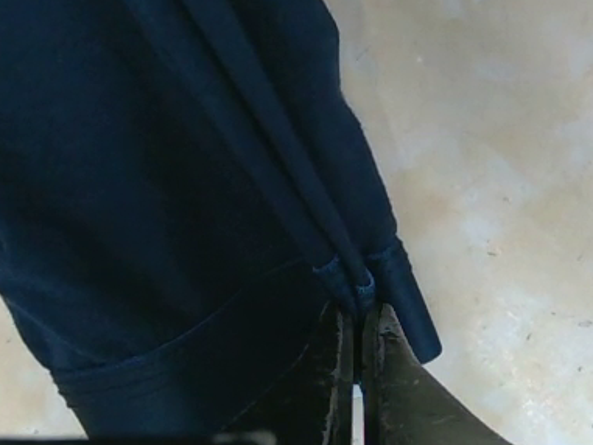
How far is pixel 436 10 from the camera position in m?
0.144

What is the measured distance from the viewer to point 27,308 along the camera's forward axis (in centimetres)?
16.1

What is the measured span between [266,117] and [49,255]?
58mm

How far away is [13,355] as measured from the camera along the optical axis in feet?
0.565

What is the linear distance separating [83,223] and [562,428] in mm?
122

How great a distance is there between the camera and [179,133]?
0.496 ft

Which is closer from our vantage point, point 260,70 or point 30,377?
point 260,70

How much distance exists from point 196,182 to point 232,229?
0.013 meters

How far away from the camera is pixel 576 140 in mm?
145

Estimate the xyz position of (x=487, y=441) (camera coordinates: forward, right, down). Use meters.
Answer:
(0.076, 0.022, 0.025)

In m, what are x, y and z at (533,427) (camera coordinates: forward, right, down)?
(0.157, 0.057, 0.050)

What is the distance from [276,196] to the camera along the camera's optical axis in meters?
0.146

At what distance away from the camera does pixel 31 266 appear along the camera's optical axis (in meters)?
0.155

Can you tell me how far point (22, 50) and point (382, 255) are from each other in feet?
0.296

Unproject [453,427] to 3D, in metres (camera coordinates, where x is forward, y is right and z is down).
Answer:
(0.080, 0.019, 0.025)

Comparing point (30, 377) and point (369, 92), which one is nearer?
point (369, 92)

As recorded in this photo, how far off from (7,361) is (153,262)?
5.0 centimetres

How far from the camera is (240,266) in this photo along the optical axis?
15.6cm

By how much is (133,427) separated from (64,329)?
0.092 feet

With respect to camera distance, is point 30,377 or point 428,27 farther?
point 30,377

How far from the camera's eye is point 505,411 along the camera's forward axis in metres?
0.158
